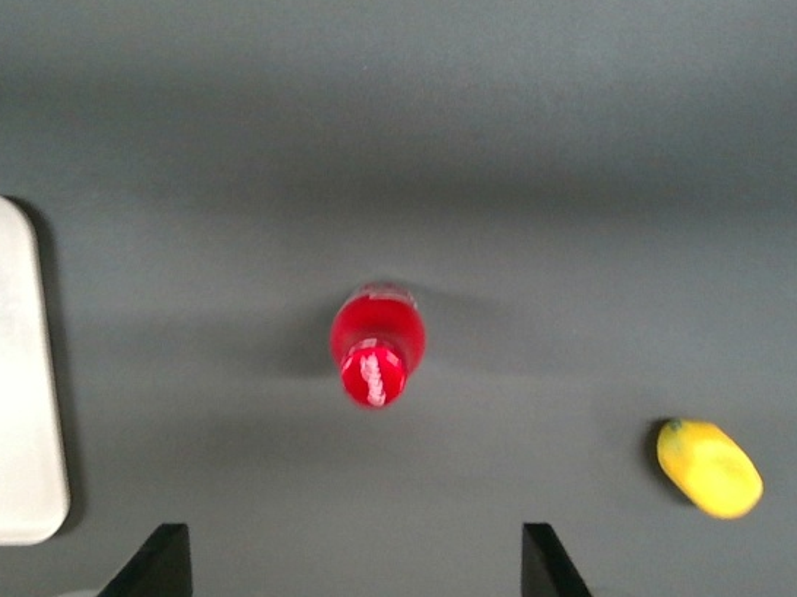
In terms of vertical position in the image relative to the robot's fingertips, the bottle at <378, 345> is further up.
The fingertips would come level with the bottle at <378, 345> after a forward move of 7.8 cm.
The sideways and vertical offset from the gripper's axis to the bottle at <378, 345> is 0.7 cm to the right and 4.2 cm up.
